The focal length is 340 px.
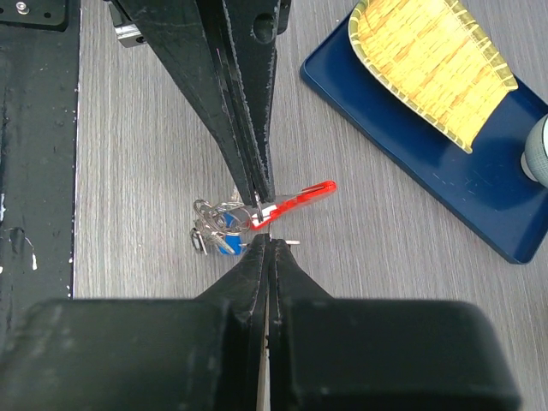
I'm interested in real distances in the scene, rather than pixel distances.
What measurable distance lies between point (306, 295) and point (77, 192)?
0.991 ft

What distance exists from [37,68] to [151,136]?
12.4cm

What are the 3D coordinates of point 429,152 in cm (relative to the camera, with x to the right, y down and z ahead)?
(18.5, -6.3, 40.1)

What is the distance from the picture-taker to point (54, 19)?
1.066 feet

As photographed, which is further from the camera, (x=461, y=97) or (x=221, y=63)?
(x=461, y=97)

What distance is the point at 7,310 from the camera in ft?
0.936

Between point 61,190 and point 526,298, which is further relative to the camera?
point 526,298

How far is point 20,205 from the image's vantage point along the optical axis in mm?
300

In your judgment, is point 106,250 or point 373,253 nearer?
point 106,250

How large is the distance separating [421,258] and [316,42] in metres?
0.279

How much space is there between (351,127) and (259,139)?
0.277 meters

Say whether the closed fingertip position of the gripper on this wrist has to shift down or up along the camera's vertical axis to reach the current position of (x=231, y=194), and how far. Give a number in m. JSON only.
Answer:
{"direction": "up", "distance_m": 0.028}

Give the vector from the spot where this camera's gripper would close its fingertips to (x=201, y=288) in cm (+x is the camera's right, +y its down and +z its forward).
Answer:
(-6.8, 6.3, 17.4)

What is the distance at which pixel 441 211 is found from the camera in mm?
395

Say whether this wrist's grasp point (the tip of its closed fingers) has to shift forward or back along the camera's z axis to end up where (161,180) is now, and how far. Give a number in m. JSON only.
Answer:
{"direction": "forward", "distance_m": 0.181}

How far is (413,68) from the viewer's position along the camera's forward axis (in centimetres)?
40.8

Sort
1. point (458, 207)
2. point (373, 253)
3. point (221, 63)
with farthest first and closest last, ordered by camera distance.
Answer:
point (458, 207) → point (373, 253) → point (221, 63)

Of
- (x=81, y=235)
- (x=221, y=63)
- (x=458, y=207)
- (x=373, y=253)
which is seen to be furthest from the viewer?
(x=458, y=207)

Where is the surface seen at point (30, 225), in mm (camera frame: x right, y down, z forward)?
(-221, 19, 299)

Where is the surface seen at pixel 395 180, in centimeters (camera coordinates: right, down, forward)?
(13.9, -2.9, 38.8)

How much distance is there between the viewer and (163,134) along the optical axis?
1.108ft

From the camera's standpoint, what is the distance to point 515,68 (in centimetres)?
45.7

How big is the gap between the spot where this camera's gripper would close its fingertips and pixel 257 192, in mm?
25

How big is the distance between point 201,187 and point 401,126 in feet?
0.803

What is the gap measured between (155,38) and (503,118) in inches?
18.87

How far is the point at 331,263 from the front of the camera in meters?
0.355

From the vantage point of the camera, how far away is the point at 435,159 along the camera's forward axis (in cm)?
40.2
